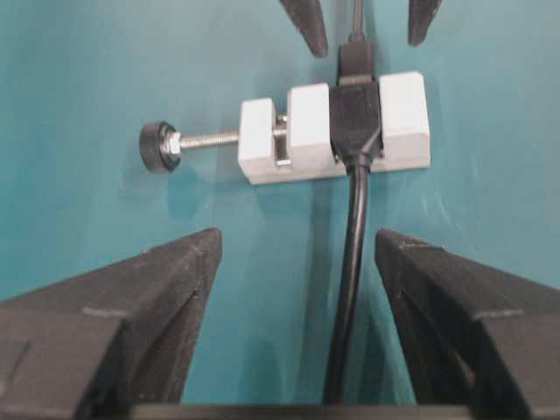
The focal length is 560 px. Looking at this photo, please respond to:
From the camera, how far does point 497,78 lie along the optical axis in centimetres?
19.7

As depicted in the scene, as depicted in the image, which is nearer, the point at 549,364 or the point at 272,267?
the point at 549,364

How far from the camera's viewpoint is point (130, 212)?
0.209 m

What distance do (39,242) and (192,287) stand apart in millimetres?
102

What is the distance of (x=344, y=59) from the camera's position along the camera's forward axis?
18.8 cm

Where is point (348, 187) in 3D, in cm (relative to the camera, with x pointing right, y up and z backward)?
(2.7, 0.6, -19.1)

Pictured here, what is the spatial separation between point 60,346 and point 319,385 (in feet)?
0.308

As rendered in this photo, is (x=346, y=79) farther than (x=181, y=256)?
Yes

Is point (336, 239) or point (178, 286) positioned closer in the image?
point (178, 286)

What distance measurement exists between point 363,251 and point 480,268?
0.061 meters

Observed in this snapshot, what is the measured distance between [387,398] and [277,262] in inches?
2.16

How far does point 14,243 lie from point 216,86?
3.98 inches

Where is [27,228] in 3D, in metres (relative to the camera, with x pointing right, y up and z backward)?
(-0.095, -0.009, -0.218)

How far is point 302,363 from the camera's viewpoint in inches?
6.64

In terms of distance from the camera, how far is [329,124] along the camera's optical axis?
0.557ft

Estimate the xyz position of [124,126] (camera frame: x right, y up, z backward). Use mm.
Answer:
(-60, 33, -230)

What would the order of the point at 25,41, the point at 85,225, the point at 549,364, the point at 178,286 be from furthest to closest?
the point at 25,41 > the point at 85,225 > the point at 178,286 > the point at 549,364

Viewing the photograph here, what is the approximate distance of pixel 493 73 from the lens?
0.199 meters

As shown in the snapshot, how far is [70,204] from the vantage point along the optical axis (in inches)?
8.60

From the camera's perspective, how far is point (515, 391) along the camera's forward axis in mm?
77

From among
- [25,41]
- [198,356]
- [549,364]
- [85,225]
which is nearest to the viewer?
[549,364]

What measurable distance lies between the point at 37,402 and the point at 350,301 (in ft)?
0.284

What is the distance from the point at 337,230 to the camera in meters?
0.185
